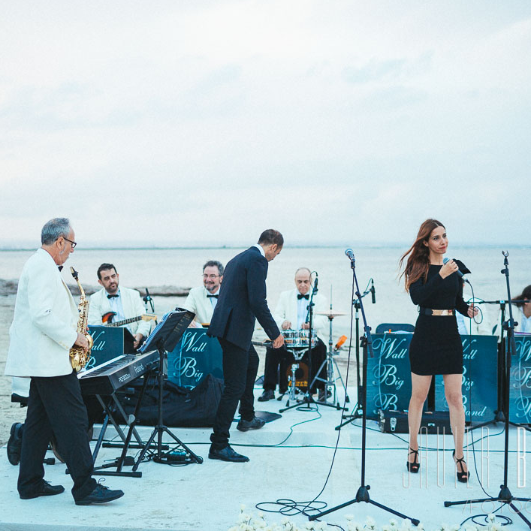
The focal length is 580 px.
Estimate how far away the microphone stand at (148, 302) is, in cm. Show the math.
Edges: (146, 287), (153, 313)
Actual size: about 32.9 cm
Apparent size = sqrt((153 - 146)^2 + (313 - 287)^2) = 27 px
Distance from the camera = focal length * actual size / apparent size = 580 * 32.9 / 27 = 706.7 cm
